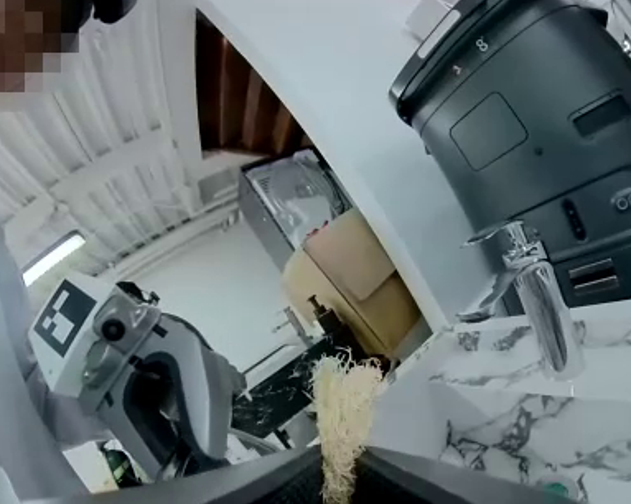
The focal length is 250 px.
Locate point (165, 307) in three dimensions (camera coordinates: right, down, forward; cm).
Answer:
(-201.6, 63.7, 304.5)

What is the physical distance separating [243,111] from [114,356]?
2.64 m

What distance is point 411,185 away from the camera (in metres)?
0.86

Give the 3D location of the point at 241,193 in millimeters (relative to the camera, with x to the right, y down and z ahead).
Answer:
(-603, -491, 2082)

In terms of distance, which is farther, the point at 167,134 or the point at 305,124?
the point at 167,134

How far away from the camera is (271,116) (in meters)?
2.37

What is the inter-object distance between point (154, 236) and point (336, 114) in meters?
3.29

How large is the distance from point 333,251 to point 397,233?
0.688 ft

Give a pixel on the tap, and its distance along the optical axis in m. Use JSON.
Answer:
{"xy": [534, 294], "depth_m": 0.185}

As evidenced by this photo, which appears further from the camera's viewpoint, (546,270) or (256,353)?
(256,353)

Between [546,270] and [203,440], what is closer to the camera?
[203,440]

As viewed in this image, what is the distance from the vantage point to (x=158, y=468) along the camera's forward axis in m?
0.10

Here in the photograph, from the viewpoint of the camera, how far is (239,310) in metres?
3.21

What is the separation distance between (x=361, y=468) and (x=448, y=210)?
0.96 m

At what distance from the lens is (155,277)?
3.17m

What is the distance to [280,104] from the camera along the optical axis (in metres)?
2.27

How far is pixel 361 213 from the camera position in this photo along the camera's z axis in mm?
890

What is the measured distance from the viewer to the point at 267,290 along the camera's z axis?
3405 mm

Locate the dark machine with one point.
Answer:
(556, 121)
